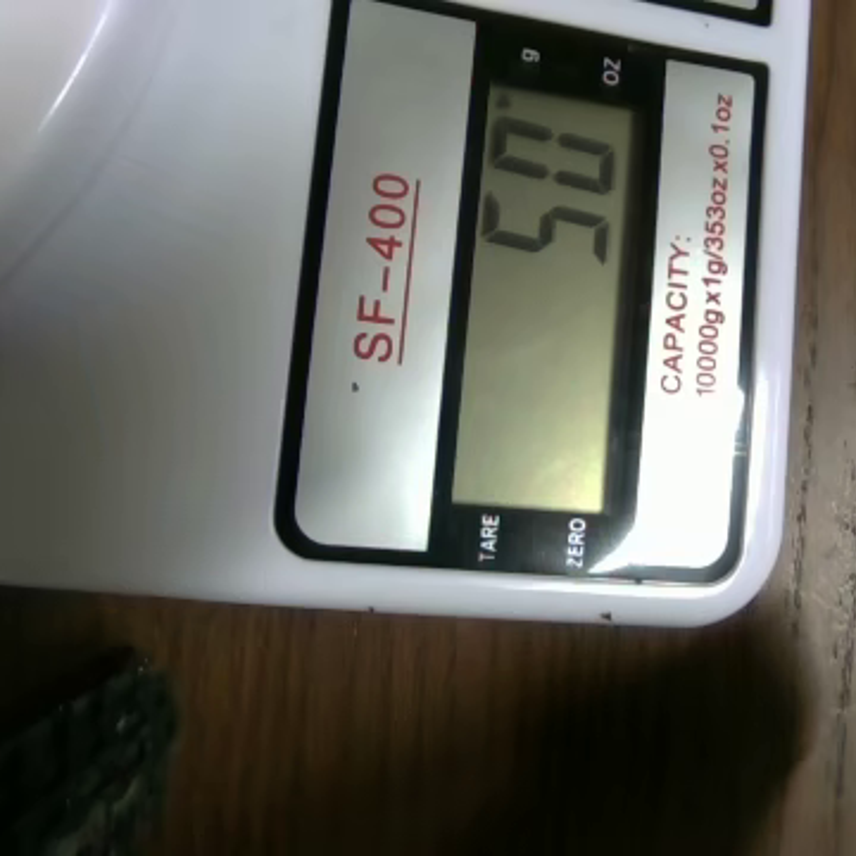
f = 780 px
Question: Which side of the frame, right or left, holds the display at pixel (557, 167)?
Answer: Right.

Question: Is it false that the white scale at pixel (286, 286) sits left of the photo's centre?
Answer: No.

